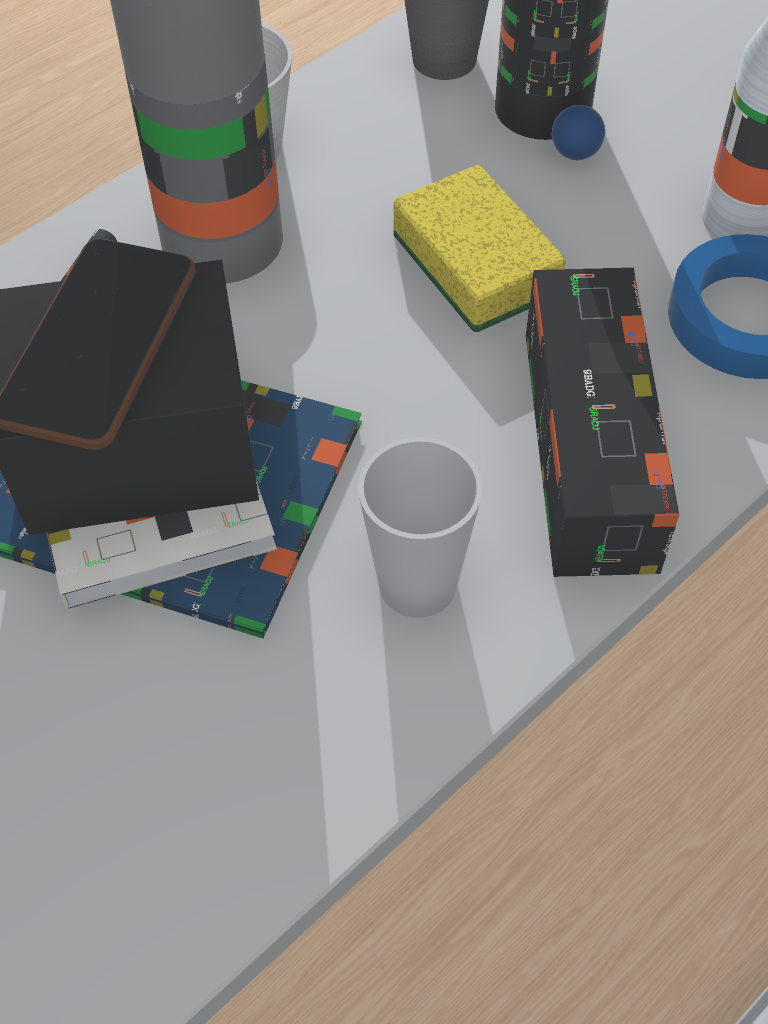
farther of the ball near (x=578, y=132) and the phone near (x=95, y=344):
The ball
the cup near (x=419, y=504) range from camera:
75 cm
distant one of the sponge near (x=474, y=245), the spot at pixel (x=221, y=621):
The sponge near (x=474, y=245)
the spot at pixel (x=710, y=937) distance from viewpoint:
131 cm
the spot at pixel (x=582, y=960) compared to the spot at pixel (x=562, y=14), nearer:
The spot at pixel (x=562, y=14)
